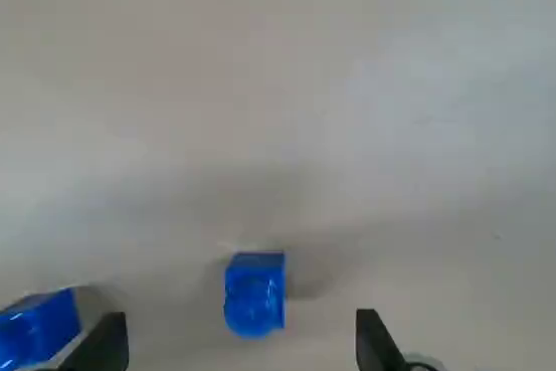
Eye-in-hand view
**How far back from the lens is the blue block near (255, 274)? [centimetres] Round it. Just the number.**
22

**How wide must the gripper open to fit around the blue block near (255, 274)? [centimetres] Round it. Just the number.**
3

